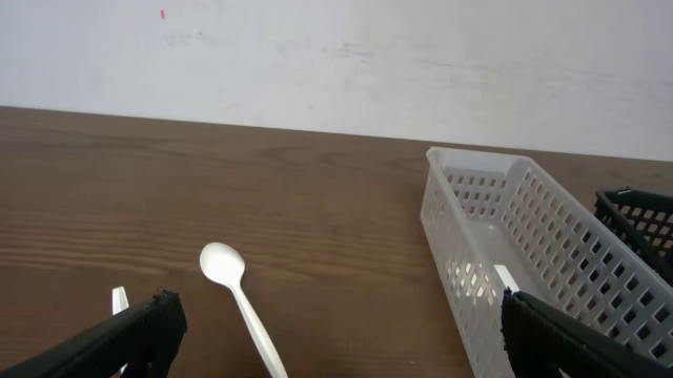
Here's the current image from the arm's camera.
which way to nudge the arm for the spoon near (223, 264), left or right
Left for the spoon near (223, 264).
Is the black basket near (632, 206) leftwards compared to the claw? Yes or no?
no
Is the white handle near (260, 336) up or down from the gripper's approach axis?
To aim directly at the white handle near (260, 336), the end effector must shift, in its own frame, down.
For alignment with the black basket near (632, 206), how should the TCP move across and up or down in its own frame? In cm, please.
Move the gripper 31.6 cm right and 10.5 cm down.
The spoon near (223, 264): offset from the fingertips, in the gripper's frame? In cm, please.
Measured from the fingertips in the end effector's frame, the spoon near (223, 264) lies 11.0 cm left, 13.2 cm down and 18.7 cm forward.
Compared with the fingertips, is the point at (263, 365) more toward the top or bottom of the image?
The point at (263, 365) is nearer the bottom of the image than the fingertips.
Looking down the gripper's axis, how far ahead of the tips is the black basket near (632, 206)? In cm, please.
That'd be 25.1 cm.
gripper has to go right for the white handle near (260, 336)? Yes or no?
no
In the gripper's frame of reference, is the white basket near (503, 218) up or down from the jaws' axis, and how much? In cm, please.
Move 14.4 cm down.
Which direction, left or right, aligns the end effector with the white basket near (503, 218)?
For the white basket near (503, 218), it's right.
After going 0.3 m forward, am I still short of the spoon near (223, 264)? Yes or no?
no
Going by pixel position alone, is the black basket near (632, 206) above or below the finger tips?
The black basket near (632, 206) appears above the finger tips in the camera image.
